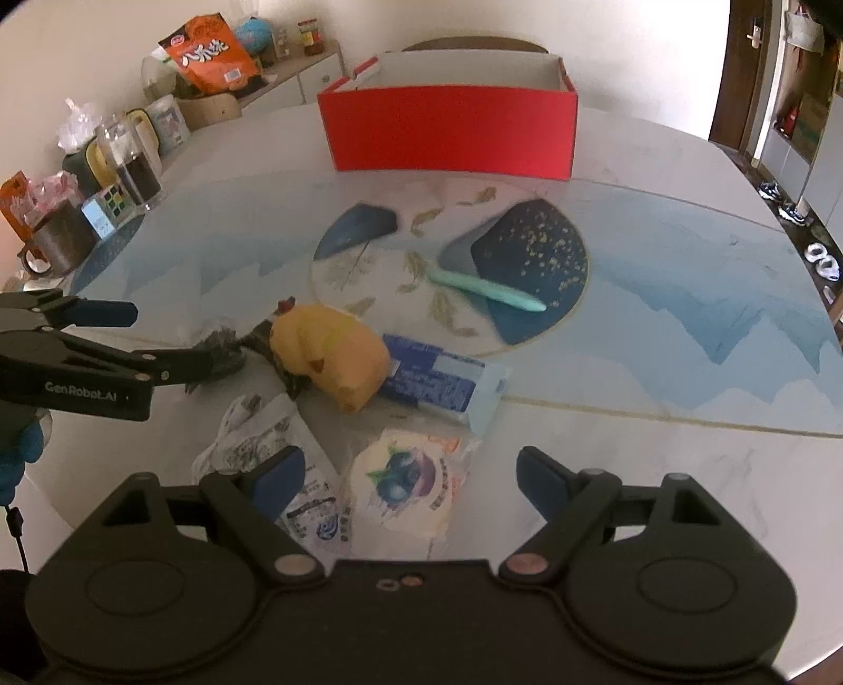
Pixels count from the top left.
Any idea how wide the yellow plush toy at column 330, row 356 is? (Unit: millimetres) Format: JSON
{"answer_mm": 43}
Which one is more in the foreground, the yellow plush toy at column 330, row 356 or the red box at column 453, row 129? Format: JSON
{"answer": "yellow plush toy"}
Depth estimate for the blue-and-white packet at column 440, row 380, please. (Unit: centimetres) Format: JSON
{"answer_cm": 23.4}
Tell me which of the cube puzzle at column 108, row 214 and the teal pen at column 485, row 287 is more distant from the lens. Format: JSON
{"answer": "cube puzzle"}
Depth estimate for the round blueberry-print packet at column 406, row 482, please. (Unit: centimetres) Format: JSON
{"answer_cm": 17.5}
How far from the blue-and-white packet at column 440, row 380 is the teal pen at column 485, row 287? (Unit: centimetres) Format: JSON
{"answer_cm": 9.0}
